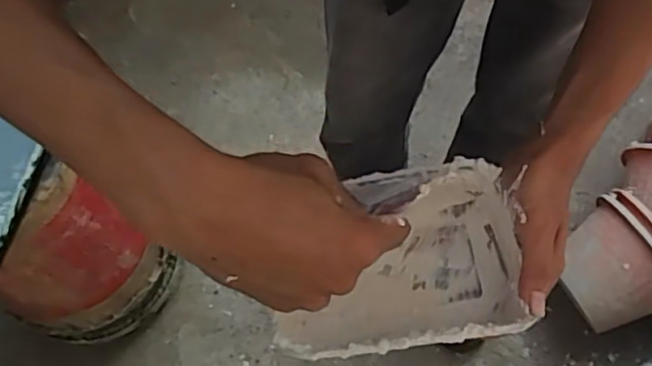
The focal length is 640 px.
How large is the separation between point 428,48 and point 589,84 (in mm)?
390

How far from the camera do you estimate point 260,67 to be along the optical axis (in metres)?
1.601

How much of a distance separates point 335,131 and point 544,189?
46.9 cm

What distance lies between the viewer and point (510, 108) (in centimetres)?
75.7

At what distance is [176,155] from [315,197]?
0.216 feet

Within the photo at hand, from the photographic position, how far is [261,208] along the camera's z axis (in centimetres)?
30.4

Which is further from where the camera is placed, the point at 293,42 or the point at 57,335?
the point at 293,42

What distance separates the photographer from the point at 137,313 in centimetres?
123.6

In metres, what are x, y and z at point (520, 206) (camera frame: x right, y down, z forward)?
(0.123, 0.015, 0.396)

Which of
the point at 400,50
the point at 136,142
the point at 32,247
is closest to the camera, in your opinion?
the point at 136,142

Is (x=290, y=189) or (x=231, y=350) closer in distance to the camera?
(x=290, y=189)

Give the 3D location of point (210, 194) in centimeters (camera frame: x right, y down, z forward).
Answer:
(-5.2, 0.5, 29.8)

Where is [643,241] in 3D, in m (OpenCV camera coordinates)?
(0.554, 0.102, 1.066)

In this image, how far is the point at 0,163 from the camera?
89.9 centimetres

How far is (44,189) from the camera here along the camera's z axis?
891 millimetres

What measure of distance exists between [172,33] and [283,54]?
314 millimetres

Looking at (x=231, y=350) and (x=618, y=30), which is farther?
(x=231, y=350)

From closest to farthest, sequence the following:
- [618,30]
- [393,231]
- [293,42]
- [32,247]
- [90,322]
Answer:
[393,231] < [618,30] < [32,247] < [90,322] < [293,42]

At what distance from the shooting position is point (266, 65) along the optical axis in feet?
5.232

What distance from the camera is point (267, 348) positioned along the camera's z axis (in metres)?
1.255

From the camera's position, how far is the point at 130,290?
117.1 cm

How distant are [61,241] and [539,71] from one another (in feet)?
2.272

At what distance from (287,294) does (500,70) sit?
1.618 feet
